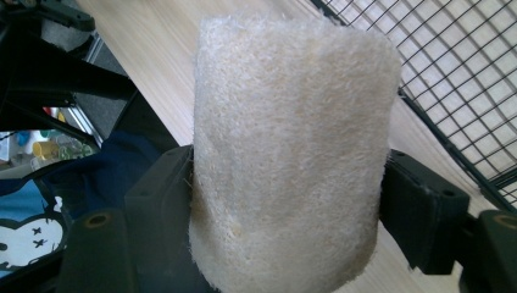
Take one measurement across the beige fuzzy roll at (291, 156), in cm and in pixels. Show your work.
Actual size ≈ 5.5 cm
Edges: (195, 153), (384, 159)
Size in the image = sqrt((384 - 195)^2 + (159 - 153)^2) = 189 px
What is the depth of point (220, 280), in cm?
8.1
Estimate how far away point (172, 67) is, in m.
0.298
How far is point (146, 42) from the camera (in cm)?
31.0
